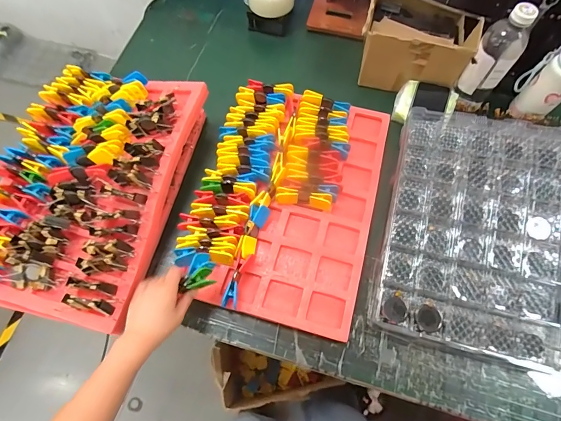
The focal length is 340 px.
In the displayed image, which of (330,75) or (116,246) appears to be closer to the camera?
(116,246)

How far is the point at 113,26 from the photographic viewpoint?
1723mm

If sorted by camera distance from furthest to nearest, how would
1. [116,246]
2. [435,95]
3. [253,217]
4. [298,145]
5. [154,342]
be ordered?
1. [435,95]
2. [298,145]
3. [253,217]
4. [116,246]
5. [154,342]

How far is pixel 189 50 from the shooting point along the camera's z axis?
89.3cm

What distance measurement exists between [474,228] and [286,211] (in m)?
0.353

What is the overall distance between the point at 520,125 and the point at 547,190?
0.139 m

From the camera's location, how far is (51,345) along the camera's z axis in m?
1.346

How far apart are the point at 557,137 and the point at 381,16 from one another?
48.7 centimetres

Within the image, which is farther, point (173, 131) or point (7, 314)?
point (7, 314)

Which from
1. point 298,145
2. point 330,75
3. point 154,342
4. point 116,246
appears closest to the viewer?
point 154,342

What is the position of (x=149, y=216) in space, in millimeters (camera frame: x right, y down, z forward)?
(-237, 11, 619)

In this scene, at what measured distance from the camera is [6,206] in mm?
640

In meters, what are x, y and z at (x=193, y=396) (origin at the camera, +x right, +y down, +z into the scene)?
(-0.328, 0.696, 1.283)

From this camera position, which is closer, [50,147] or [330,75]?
[50,147]

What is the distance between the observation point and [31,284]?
0.594m

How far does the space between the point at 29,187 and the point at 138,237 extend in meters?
0.237

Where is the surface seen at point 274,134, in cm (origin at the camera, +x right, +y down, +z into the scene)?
(-1.2, -16.3, 72.9)

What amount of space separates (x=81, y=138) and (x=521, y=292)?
87.2cm

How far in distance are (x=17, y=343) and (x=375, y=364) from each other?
1.439 metres

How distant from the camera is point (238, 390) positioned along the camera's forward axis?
3.868 feet

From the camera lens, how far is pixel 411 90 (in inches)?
30.91

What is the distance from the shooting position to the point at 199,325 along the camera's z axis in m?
0.621

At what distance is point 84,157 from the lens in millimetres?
650
